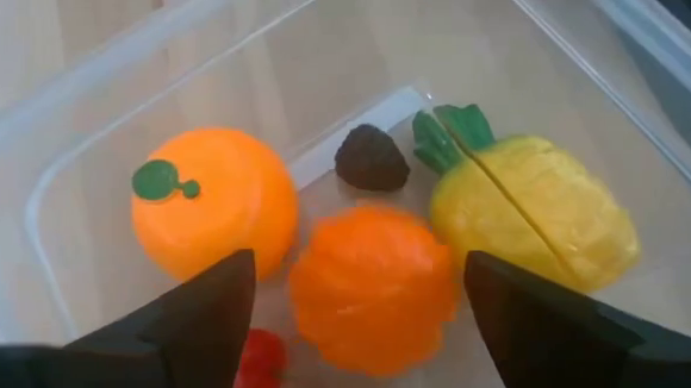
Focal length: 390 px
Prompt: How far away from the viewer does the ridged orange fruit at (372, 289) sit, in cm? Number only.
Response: 10.9

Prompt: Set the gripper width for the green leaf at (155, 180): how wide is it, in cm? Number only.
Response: 1.4

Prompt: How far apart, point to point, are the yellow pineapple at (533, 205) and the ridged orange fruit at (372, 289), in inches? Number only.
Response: 2.0

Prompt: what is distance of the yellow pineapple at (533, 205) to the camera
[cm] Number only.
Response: 10.6

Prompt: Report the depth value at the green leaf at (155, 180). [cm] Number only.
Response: 11.0

